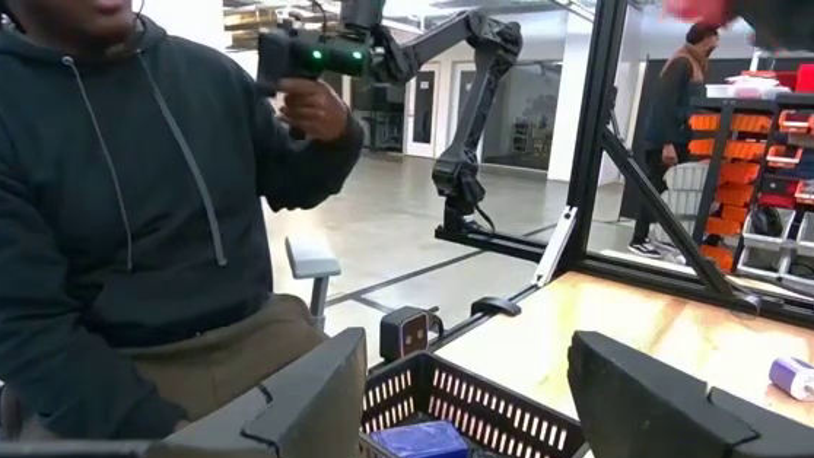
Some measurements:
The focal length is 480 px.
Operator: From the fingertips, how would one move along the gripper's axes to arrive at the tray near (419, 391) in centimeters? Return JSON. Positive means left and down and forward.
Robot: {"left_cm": 1.0, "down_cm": 17.7, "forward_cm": 23.1}
